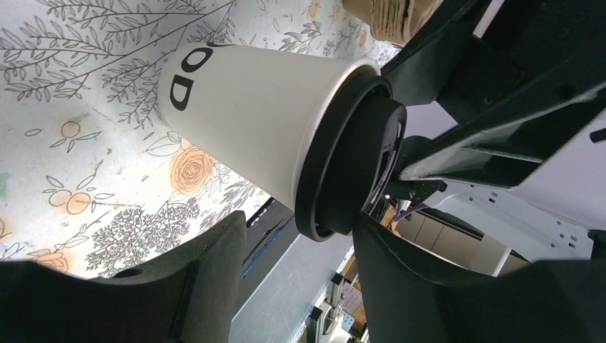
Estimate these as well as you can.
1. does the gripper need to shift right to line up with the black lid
Yes
